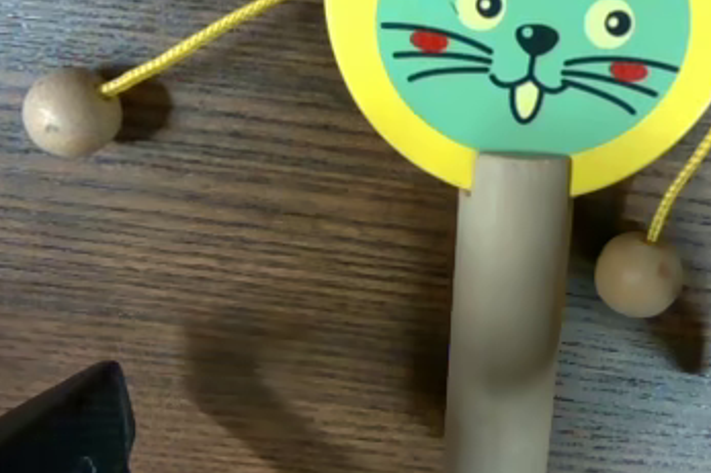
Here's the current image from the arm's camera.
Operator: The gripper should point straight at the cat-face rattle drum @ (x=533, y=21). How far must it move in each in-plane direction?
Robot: You'd go 11 millimeters right and 52 millimeters up.
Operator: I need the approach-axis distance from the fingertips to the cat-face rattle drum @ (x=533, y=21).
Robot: 7 millimeters or so.
